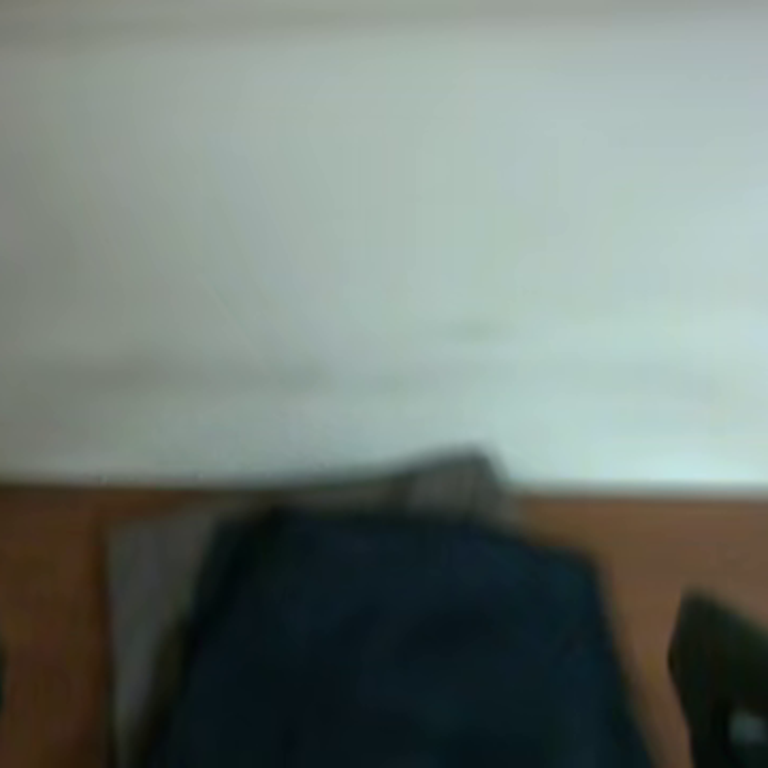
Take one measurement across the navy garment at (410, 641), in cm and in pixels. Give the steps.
Physical span ≈ 27.5 cm
Endpoints: (188, 641), (611, 641)
Span in pixels = 611 - 188 = 423 px
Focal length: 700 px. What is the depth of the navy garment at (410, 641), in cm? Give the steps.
Depth = focal length × physical span / span in pixels = 700 × 27.5 / 423 = 45.5 cm
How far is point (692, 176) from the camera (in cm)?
35.9
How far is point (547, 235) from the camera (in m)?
0.391
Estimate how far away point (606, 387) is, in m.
0.473
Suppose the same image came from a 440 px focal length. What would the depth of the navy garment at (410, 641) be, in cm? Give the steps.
Depth = focal length × physical span / span in pixels = 440 × 27.5 / 423 = 28.6 cm
